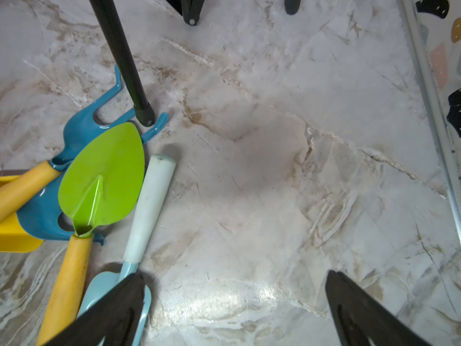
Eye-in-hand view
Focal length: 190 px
Can you confirm the yellow scoop lies to the right of the end effector? Answer yes or no.
=> No
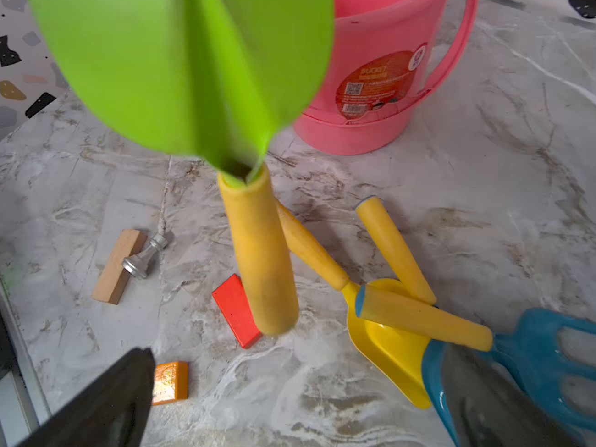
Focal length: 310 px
Can you confirm the green trowel lies to the right of the end effector? Answer yes or no.
=> No
